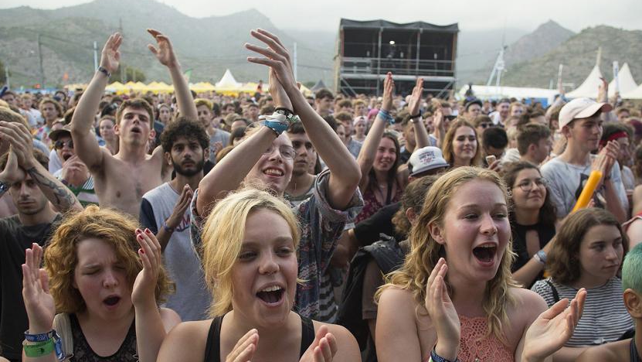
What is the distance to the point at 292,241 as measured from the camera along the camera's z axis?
203cm

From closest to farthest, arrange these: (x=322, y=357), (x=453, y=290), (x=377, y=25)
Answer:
(x=322, y=357) < (x=453, y=290) < (x=377, y=25)

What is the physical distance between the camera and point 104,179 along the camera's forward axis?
473 centimetres

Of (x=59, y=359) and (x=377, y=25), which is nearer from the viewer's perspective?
(x=59, y=359)

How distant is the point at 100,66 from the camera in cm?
452

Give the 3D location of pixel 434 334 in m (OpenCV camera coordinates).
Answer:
(0.49, 0.65, 2.19)

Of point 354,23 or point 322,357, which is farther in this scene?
point 354,23

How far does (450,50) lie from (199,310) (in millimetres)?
33184

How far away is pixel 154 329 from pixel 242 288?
51 centimetres

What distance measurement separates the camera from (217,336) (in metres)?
1.96

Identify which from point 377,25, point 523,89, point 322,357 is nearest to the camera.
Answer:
point 322,357

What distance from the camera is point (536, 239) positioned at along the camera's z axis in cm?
380

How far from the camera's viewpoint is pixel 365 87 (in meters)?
35.3

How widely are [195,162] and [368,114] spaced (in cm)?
746

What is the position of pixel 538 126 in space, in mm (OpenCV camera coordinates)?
(2341, -583, 5650)

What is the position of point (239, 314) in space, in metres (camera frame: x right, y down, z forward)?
(-0.31, 0.51, 1.98)

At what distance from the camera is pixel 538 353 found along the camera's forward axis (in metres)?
1.85

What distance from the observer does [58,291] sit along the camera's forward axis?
245 centimetres

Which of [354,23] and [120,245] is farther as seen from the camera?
[354,23]

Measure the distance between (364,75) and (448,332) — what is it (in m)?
32.4

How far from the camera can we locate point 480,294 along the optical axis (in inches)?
93.5

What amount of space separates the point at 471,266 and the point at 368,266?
0.91 metres

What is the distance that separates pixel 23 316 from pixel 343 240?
215 centimetres
